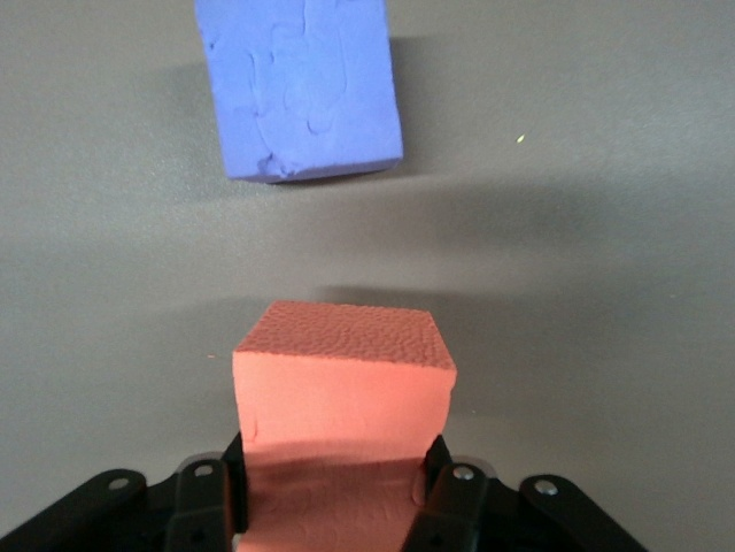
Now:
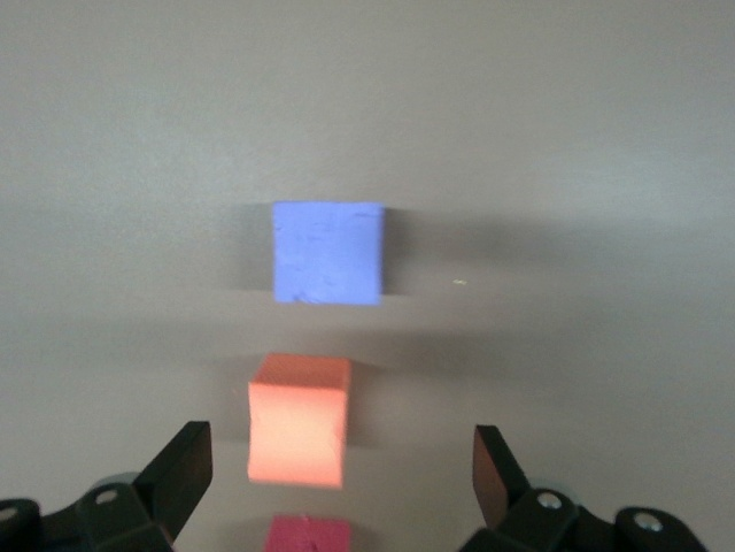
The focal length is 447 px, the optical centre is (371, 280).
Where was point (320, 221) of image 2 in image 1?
[281, 19]
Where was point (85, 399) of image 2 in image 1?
[5, 395]
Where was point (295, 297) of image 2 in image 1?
[260, 164]
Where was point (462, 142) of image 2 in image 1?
out of view
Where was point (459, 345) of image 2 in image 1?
[530, 238]
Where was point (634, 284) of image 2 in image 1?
out of view
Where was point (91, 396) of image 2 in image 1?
[12, 389]
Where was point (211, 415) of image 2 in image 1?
[186, 393]
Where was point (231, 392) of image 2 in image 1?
[207, 356]
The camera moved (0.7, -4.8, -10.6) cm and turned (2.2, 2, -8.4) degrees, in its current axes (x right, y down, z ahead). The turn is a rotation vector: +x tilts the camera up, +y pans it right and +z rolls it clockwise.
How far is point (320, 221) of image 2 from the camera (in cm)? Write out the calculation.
In image 1: (281, 19)
Lens distortion: small
Without the rotation = (281, 19) rotated by (-2.2, -2, 8.4) degrees = (304, 29)
Disparity in y = 29 - 221 = -192 px
Pixels from centre = 29 - 280 = -251 px
Depth = (focal length · move down - pixels from centre · move ahead) / disparity = (447 · (-4.8) - (-251) · (-10.6)) / (-192) = (-2145.6 - 2660.6) / (-192) = -4806.2 / (-192) = 25.0 cm
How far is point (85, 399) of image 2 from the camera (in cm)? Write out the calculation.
In image 1: (5, 395)
Lens distortion: small
Without the rotation = (5, 395) rotated by (-2.2, -2, 8.4) degrees = (-40, 359)
Disparity in x = -40 - 85 = -125 px
Pixels from centre = -40 - 371 = -411 px
Depth = (focal length · move right - pixels from centre · move ahead) / disparity = (447 · 0.7 - (-411) · (-10.6)) / (-125) = (312.9 - 4356.6) / (-125) = -4043.7 / (-125) = 32.3 cm
